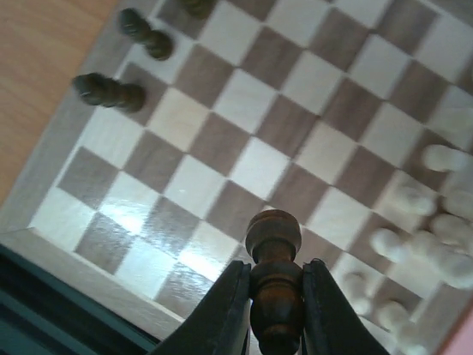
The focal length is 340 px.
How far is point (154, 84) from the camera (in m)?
0.206
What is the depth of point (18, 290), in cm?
24.8
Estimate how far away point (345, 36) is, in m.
0.202
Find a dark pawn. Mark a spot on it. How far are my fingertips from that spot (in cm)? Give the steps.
Where the fingertips would meet: at (278, 279), depth: about 9.5 cm
Dark pawn: at (98, 90), depth: about 15.8 cm
Forward = object depth - fingertip depth = 15.8 - 9.5 = 6.3 cm
Right of the fingertips: about -8.5 cm
Down from the fingertips: about -6.7 cm
Distance = sqrt(forward^2 + right^2 + down^2) = sqrt(6.3^2 + (-8.5)^2 + (-6.7)^2) = 12.5 cm
